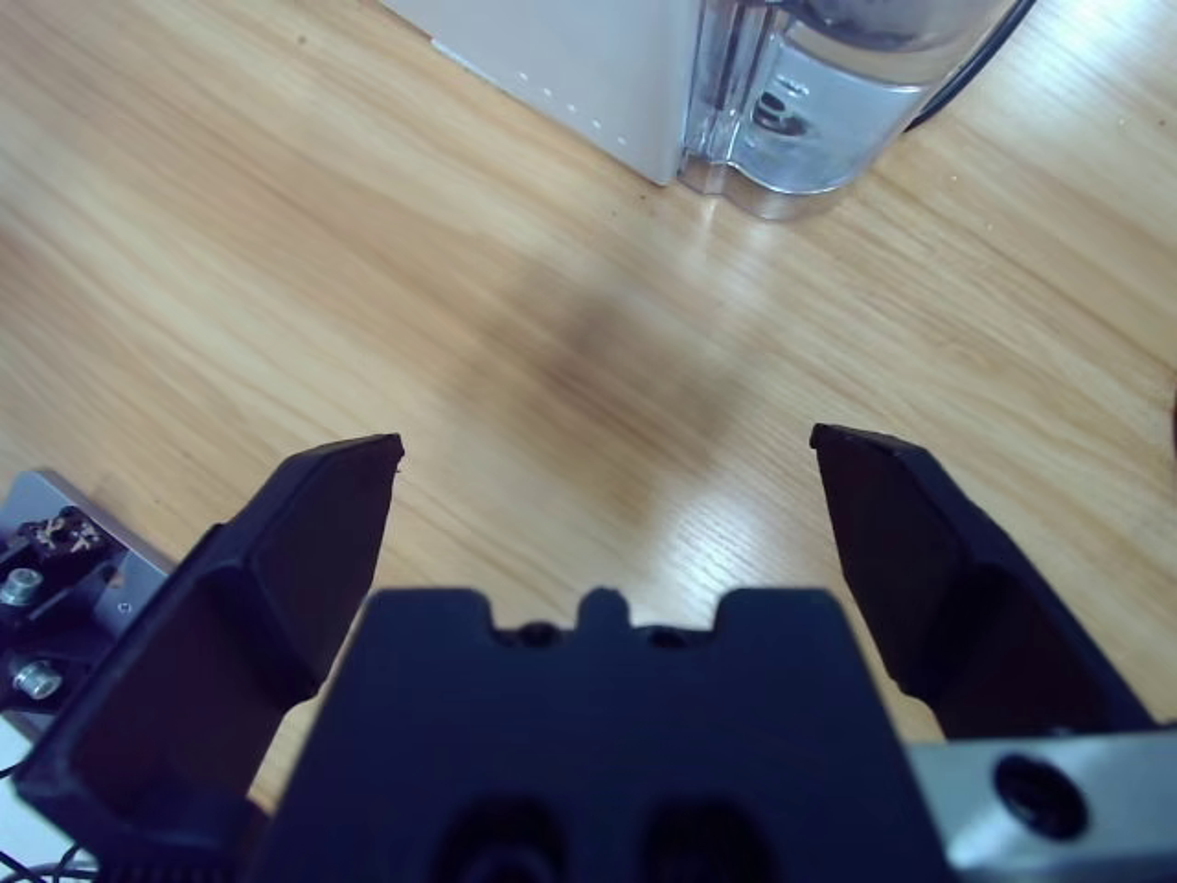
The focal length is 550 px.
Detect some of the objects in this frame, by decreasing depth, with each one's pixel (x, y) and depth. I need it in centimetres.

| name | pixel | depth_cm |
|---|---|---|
| black cable | [959, 78] | 22.2 |
| clear plastic container | [793, 100] | 15.9 |

